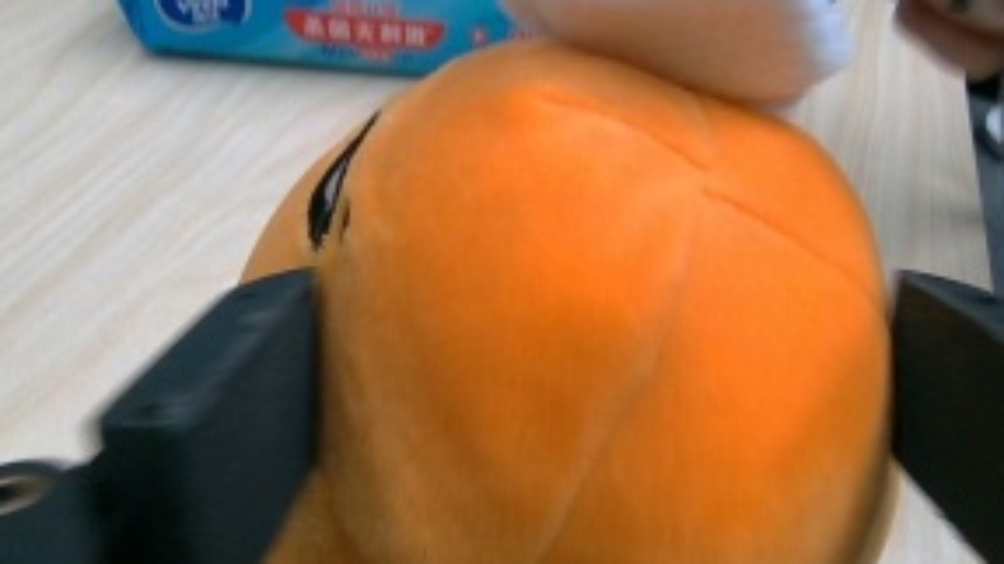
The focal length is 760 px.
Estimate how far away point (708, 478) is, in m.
0.09
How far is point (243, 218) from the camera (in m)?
0.25
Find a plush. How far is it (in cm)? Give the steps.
Pixel: (592, 506)
Endpoints: (323, 362), (886, 362)
Size in pixels = 886 - 323 = 563 px
Actual size ≈ 6.4 cm
Distance = focal length · actual size / size in pixels = 760 · 6.4 / 563 = 8.6 cm
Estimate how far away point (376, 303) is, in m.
0.08
